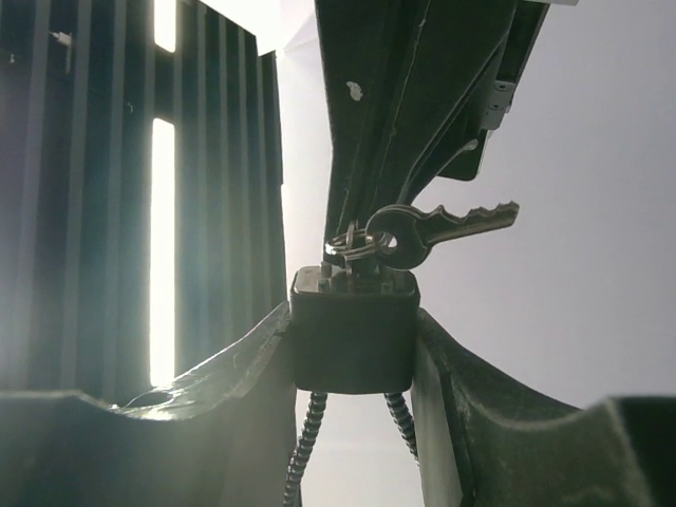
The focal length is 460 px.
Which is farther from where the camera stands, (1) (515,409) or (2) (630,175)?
(2) (630,175)

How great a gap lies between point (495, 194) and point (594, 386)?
0.317 m

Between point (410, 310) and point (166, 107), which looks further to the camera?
point (166, 107)

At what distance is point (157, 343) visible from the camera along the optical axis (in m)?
2.113

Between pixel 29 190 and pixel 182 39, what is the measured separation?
114.3 cm

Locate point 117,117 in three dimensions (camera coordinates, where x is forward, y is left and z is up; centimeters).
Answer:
(211.0, 99.4, 61.4)

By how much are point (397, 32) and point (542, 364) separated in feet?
2.128

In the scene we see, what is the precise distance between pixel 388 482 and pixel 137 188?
1846 millimetres

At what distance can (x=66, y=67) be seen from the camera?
2.016 metres

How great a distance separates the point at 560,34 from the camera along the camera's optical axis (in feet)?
2.307

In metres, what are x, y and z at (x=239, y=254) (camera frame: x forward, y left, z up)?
(2.570, 0.544, -0.004)

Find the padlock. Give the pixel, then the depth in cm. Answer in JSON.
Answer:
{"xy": [354, 330], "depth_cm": 11.6}

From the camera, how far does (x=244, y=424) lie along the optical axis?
0.235 ft

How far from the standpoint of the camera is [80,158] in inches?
77.34

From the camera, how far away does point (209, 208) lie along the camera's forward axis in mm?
2438

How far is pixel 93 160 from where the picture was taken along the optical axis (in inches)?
79.30

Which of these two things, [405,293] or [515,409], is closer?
[515,409]

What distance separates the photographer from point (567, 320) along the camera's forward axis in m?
0.641
